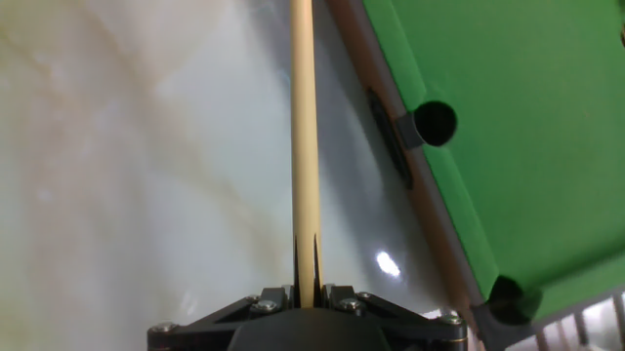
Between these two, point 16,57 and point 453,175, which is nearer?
point 453,175

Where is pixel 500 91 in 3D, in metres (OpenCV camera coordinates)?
(0.139, -0.060, 0.333)

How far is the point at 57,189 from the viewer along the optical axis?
1.228 ft

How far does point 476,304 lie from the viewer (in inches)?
13.01

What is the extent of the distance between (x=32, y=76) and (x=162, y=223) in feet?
0.53

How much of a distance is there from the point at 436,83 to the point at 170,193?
0.775 feet

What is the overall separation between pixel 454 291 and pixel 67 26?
38.6cm

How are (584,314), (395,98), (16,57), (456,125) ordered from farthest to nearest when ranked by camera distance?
(584,314) > (16,57) > (456,125) > (395,98)

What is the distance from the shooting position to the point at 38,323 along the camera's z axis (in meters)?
0.38

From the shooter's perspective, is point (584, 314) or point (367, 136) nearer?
point (367, 136)

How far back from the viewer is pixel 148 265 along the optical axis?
0.39m

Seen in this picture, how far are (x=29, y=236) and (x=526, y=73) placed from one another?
0.42 meters

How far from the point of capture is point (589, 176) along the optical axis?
1.120 feet

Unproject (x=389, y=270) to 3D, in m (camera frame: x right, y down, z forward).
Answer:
(0.066, 0.089, 0.397)

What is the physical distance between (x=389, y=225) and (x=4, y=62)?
13.80 inches

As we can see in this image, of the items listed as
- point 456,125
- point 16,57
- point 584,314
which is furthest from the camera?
point 584,314

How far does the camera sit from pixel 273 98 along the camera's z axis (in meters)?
0.38

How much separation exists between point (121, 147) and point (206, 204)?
3.35 inches

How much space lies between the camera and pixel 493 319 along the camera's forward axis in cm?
33.1

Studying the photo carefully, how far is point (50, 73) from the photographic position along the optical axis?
1.197 ft

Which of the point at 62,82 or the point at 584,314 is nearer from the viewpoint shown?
the point at 62,82

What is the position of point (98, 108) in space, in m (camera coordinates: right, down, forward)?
(-0.181, -0.052, 0.370)

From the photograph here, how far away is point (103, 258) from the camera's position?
15.04 inches
